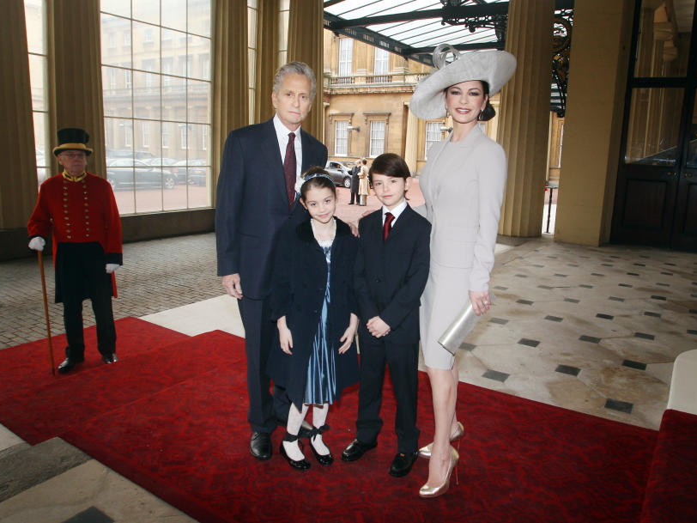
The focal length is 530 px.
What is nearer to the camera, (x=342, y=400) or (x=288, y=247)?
(x=288, y=247)

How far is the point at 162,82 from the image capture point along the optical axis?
9375 millimetres

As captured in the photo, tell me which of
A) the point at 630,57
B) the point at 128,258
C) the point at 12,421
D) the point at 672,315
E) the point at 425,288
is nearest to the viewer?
the point at 425,288

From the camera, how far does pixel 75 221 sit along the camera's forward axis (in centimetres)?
353

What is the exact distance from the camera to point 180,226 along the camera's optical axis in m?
9.81

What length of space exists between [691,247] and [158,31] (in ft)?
32.0

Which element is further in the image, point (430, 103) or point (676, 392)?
point (676, 392)

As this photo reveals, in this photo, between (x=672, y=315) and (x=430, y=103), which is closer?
(x=430, y=103)

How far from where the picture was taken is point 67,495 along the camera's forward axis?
6.53 feet

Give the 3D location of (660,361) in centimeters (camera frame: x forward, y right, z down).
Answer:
(389, 231, 74)

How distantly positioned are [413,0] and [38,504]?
48.1 ft

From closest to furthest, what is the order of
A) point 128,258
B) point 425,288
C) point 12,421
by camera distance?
1. point 425,288
2. point 12,421
3. point 128,258

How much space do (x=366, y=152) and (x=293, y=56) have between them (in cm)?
1990

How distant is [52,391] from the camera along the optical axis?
3.05m

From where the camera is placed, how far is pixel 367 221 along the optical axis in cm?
221

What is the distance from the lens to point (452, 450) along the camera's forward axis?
2.22 metres

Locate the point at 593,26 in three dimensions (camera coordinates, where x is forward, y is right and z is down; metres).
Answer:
(8.91, 4.14, -3.98)

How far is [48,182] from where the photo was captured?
3533 mm

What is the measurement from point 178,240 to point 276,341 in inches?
294

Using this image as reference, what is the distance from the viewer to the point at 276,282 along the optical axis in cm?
219

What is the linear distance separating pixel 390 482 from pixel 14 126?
23.6 ft

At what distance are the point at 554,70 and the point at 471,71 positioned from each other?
11.6 metres

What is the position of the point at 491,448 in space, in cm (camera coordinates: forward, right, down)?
(250, 68, 89)
